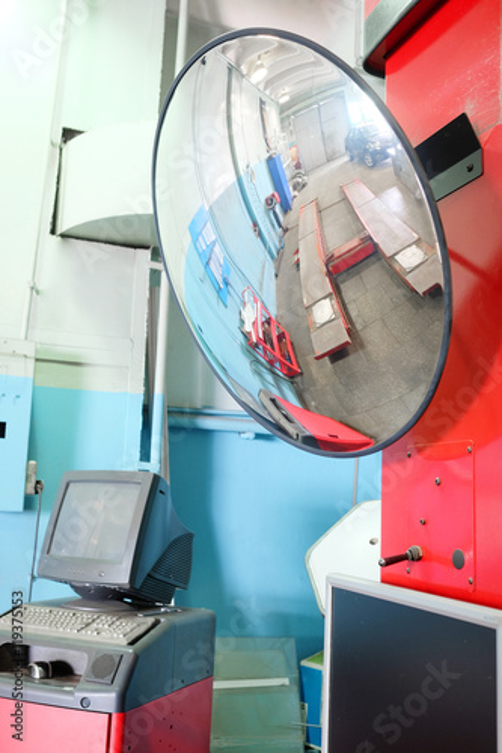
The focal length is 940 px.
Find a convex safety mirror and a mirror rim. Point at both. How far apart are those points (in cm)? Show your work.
Convex safety mirror: pixel (302, 243), depth ≈ 190.3 cm
Mirror rim: pixel (425, 196), depth ≈ 158.3 cm
Difference in the image plane ≈ 19.4 cm
Depth difference = 190.3 - 158.3 = 32.0 cm
Total distance = √(difference in the image plane² + depth difference²) = √(19.4² + 32.0²) = 37.4 cm
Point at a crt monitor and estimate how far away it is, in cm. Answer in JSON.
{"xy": [116, 538], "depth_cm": 284.3}
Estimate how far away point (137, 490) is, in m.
2.893
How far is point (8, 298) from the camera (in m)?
3.870
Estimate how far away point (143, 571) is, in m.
2.800
